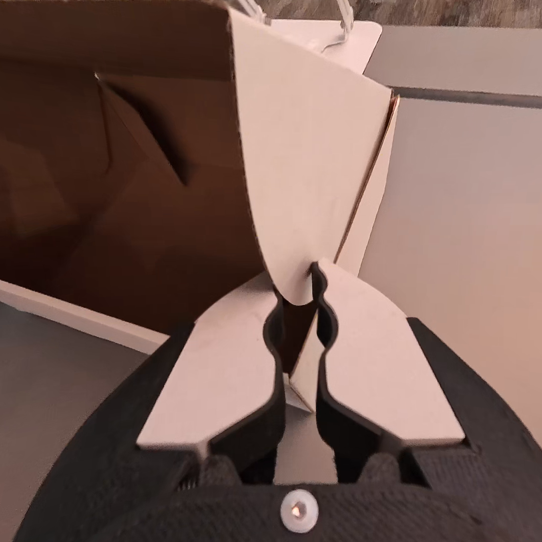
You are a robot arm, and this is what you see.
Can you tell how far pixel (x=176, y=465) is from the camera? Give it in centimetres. Close to 6.1 cm.
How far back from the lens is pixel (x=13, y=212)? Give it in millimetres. Somewhere near 318 mm.
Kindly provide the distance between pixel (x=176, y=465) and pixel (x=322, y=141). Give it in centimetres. They're about 11.2 cm apart.
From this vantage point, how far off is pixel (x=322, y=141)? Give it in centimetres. It's 12.3 cm away.
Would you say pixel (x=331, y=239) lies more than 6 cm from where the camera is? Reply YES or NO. YES
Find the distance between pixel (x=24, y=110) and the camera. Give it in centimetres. Pixel (x=24, y=110) sits about 29.9 cm away.
